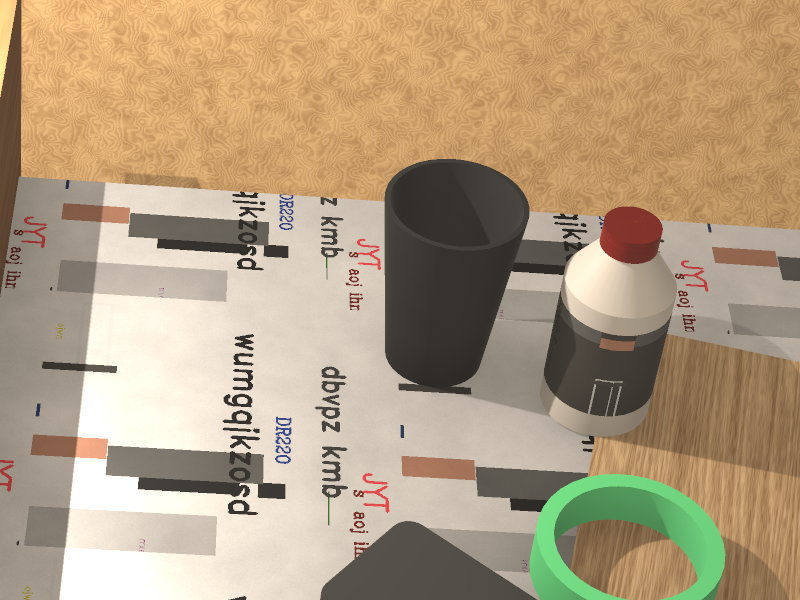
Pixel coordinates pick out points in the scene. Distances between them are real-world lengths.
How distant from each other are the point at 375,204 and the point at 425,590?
0.309 m

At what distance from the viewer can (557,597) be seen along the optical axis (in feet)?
3.626

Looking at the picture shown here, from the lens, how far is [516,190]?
1.195m

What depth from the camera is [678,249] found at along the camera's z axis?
52.82 inches

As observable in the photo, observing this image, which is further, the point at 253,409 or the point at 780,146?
the point at 780,146

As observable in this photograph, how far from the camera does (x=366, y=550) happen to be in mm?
1121

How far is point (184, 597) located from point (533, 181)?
1.850 feet

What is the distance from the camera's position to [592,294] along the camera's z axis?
1160 millimetres

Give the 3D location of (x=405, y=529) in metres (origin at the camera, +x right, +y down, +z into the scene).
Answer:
(0.003, 0.113, 1.134)

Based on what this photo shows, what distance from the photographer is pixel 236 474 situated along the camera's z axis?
3.818 ft

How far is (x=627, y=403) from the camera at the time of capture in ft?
3.935

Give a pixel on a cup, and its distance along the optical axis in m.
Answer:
[444,279], 1.169 m

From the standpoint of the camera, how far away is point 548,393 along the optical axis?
3.989 ft

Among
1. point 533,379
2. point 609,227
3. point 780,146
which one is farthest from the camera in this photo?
point 780,146

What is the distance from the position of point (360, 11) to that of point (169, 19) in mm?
123

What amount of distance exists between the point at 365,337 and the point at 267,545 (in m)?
0.166

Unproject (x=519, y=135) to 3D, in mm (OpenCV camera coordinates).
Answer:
(81, -111, 1552)

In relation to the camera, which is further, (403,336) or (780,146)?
(780,146)
